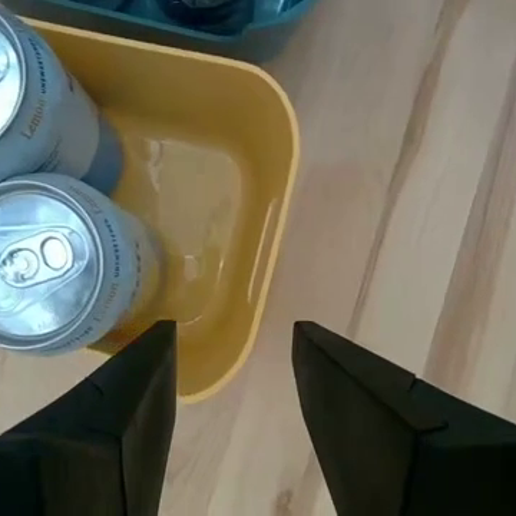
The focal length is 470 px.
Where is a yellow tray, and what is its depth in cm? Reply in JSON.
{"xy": [198, 108], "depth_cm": 23.6}
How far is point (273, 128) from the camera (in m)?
0.21
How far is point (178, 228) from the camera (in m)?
0.27
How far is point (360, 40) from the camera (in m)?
0.27
